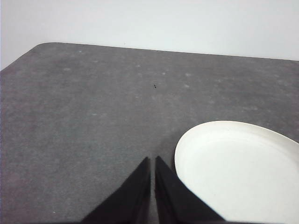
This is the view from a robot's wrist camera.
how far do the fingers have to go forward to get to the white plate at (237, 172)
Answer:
Estimated 13.1 cm.
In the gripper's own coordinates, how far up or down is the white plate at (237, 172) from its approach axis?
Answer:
About 10.3 cm down.
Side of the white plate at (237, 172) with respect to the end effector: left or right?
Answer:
Should be right.
